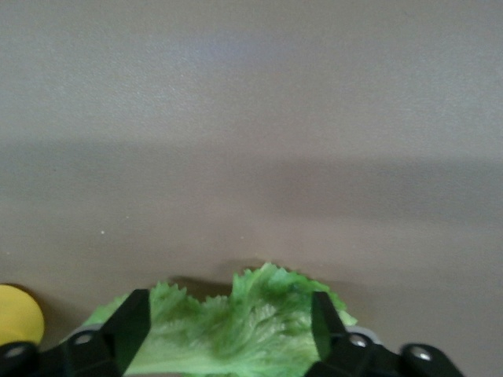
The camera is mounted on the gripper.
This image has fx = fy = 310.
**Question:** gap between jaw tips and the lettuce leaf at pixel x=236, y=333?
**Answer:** 1.8 centimetres

